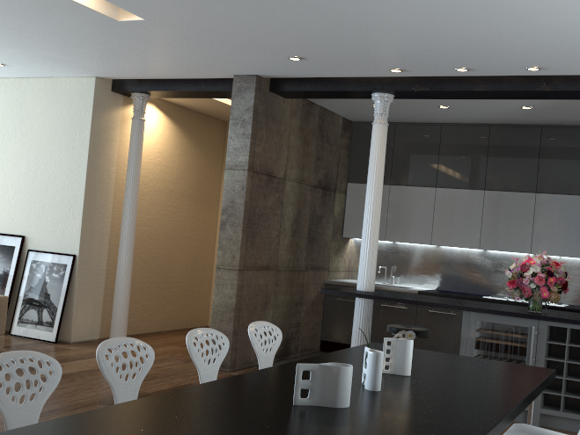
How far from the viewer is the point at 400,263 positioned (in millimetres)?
10256

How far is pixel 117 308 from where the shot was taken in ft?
29.2

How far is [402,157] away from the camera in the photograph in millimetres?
9947

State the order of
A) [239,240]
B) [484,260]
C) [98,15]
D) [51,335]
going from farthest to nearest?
[484,260] > [51,335] > [239,240] > [98,15]

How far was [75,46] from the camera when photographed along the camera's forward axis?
23.9 feet

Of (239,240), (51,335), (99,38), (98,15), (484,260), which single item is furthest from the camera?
(484,260)

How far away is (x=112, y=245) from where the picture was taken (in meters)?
9.20

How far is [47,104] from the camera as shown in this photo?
9020mm

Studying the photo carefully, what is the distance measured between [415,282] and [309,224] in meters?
1.82

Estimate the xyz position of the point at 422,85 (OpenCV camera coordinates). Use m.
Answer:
(1.25, -1.25, 7.41)

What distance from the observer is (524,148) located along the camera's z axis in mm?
9306

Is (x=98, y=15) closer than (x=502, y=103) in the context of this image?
Yes

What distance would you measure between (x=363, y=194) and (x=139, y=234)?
290cm

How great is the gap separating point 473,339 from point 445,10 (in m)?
2.97

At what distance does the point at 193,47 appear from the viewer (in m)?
6.94

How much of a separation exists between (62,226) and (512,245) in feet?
17.2

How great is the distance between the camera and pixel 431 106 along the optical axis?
344 inches

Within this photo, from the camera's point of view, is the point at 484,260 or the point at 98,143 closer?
the point at 98,143

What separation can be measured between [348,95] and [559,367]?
3303 mm

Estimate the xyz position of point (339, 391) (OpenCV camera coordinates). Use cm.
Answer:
(20, 69, 310)

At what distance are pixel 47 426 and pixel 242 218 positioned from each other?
5443mm

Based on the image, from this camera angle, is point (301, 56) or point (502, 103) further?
point (502, 103)

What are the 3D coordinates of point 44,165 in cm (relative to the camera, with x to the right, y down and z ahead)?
(-283, -60, 898)
